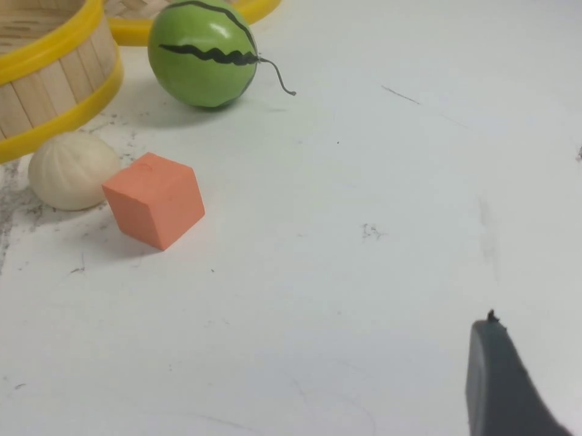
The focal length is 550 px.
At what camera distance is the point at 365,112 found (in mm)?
402

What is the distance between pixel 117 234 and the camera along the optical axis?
330 mm

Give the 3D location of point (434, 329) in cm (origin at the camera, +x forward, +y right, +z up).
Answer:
(25.6, 6.8, -5.3)

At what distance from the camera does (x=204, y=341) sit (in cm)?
26.7

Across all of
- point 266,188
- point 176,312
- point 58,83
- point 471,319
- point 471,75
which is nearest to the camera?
point 471,319

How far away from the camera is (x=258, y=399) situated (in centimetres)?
24.1

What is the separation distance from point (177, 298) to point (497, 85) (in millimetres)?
286

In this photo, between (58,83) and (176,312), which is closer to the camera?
(176,312)

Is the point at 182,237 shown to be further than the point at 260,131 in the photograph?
No

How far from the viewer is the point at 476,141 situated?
0.362 metres

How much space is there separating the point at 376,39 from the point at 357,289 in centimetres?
28.8

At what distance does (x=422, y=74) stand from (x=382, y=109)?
0.202ft

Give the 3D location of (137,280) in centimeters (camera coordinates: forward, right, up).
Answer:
(30.1, -8.2, -3.4)

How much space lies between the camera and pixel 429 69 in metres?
0.440

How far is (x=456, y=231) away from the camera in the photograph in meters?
0.303

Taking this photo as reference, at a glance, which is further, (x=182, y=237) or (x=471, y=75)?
(x=471, y=75)

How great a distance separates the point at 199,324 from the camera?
27.5 cm

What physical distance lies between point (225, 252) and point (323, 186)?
7.7 cm

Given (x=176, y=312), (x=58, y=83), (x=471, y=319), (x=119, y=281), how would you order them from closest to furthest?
(x=471, y=319)
(x=176, y=312)
(x=119, y=281)
(x=58, y=83)

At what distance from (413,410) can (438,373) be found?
0.021 metres

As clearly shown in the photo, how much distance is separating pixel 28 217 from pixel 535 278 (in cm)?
29.5

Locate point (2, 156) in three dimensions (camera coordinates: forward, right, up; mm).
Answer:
(394, -196, 42)

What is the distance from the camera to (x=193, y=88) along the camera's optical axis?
389mm
